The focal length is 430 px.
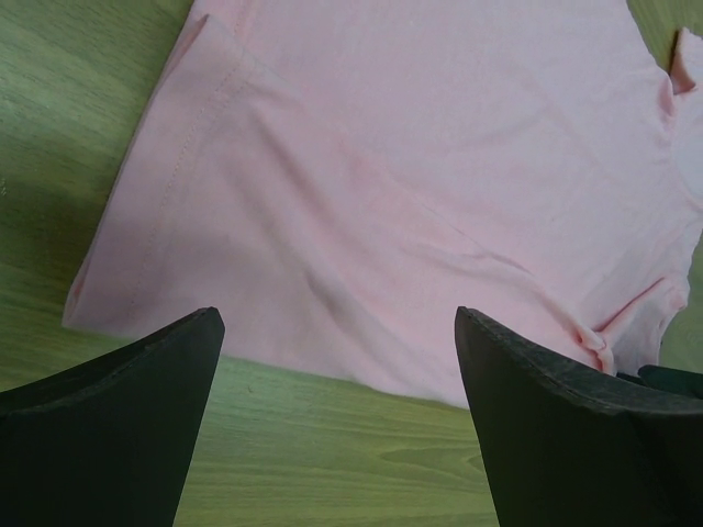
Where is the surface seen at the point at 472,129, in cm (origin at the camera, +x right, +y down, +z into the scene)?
(7.1, -8.5, 25.9)

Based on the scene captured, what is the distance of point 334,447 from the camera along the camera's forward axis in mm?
244

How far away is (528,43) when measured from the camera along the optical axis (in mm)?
274

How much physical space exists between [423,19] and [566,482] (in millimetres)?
223

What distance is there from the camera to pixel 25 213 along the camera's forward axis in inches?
5.58

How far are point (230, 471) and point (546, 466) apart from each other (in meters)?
0.17

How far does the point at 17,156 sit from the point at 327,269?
130 millimetres

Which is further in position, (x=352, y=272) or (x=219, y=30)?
(x=352, y=272)

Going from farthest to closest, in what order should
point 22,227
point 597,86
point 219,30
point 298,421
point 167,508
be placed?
point 597,86, point 298,421, point 219,30, point 22,227, point 167,508

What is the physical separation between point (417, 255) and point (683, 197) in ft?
1.35

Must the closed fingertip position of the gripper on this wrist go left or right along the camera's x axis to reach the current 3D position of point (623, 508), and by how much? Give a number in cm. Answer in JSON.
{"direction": "right", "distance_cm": 4.6}

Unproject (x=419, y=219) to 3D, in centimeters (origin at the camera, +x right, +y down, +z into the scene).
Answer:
(3.7, -2.9, 24.8)

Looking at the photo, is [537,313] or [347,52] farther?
[537,313]

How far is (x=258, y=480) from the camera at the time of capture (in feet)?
0.71

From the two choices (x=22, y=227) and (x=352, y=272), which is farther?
(x=352, y=272)

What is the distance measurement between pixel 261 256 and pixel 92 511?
0.13 meters

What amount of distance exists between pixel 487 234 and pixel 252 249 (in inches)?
6.50

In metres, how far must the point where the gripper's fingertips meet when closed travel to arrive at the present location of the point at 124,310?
0.09

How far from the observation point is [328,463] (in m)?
0.24

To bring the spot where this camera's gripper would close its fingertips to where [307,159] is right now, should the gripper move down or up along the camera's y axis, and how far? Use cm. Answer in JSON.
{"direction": "up", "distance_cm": 6.7}

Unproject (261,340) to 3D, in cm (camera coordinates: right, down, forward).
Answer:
(-4.4, 3.4, 20.3)

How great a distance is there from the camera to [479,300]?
0.29 m

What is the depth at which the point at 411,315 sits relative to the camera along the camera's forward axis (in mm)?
259

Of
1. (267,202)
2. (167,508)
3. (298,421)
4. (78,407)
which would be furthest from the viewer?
(298,421)

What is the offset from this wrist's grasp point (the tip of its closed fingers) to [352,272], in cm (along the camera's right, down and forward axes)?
(0.5, -1.5, 7.7)

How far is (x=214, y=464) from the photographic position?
0.660 ft

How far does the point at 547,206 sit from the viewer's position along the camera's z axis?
12.68 inches
